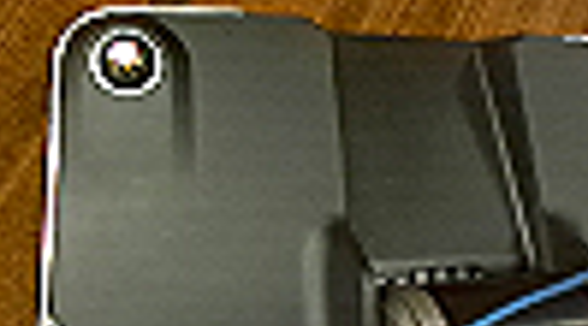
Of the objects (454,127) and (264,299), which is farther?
(454,127)

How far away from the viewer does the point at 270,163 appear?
1.387ft

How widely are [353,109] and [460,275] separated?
177mm

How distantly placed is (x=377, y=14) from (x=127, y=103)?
0.514m

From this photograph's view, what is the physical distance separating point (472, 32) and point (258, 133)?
1.828ft

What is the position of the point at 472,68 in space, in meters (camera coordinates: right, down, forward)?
(0.185, -0.098, 0.553)

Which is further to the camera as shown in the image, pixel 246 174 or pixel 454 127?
pixel 454 127

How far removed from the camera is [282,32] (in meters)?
0.454

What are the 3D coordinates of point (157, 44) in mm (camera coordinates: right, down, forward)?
(-106, -93, 429)

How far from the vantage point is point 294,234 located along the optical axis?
414mm

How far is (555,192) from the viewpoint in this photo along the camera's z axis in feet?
1.619

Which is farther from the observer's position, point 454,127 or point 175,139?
point 454,127

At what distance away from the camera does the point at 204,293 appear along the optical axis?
0.397m

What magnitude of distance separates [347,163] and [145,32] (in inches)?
7.82

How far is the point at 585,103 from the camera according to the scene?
0.527m

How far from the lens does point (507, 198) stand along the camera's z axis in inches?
20.21

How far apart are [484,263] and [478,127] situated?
13.5 centimetres

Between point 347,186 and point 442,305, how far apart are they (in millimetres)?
149

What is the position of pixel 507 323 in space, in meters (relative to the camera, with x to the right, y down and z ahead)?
(0.135, 0.102, 0.332)

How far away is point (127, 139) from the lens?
40.7 centimetres

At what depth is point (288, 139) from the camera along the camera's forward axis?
0.430 m
